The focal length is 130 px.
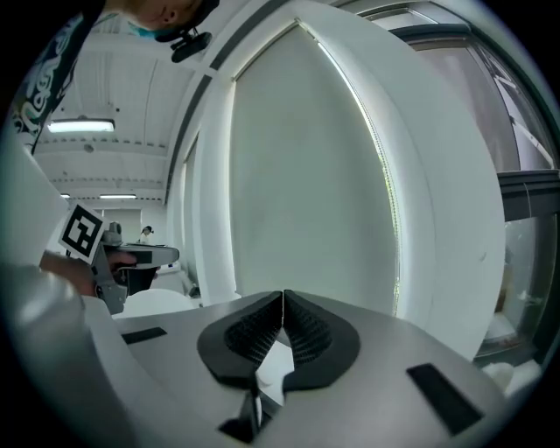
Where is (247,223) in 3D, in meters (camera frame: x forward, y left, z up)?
(0.667, 0.178, 0.000)

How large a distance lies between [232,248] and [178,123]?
2.263m

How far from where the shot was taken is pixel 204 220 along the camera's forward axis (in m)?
0.710

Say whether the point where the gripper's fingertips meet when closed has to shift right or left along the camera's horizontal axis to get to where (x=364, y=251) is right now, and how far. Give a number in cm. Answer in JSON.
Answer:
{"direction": "right", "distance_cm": 23.0}

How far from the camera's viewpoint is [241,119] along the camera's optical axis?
724mm

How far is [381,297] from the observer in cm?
28.0

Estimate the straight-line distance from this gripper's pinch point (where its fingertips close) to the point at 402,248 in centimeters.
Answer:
32.9

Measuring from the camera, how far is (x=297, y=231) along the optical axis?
1.527ft

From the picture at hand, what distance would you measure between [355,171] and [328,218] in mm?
159

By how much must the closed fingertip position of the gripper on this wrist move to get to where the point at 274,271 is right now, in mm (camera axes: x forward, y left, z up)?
(440, 25, -153)

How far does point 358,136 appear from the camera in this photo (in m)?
0.313

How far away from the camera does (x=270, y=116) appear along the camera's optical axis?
0.549 m

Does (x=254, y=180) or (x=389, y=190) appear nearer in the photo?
(x=389, y=190)

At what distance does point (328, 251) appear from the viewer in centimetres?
39.1

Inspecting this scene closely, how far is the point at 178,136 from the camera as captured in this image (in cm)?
174.5

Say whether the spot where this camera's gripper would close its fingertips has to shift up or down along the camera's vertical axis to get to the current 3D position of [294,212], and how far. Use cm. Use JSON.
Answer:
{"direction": "up", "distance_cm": 9.4}

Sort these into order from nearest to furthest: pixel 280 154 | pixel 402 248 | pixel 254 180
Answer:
pixel 402 248
pixel 280 154
pixel 254 180

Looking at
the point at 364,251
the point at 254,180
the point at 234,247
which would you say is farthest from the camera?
the point at 234,247

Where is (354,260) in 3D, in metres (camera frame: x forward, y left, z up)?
(0.338, -0.205, -0.103)

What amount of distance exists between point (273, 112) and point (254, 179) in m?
0.354

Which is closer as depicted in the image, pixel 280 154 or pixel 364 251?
pixel 364 251

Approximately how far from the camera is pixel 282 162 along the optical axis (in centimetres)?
50.7

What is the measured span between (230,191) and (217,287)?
0.597m

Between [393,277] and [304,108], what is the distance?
0.643 meters

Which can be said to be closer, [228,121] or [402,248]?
[402,248]

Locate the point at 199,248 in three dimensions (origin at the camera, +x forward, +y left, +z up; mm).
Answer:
(720, 494, -153)

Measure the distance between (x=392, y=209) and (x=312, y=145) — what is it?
0.322 meters
